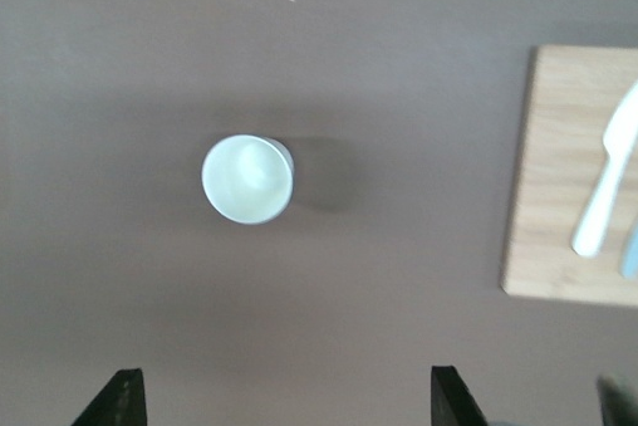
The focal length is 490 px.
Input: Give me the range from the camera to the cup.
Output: The camera is 47.4 cm from the cup.
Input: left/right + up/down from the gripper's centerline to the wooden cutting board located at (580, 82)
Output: Go 24.8 cm right and 13.0 cm up.
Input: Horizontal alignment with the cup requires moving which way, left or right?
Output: Left for the cup.
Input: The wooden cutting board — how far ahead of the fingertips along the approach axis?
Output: It's 28.4 cm.
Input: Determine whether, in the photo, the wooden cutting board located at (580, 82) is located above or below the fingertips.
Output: The wooden cutting board located at (580, 82) appears above the fingertips in the photo.
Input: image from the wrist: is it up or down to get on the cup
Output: Up in the wrist-cam view.
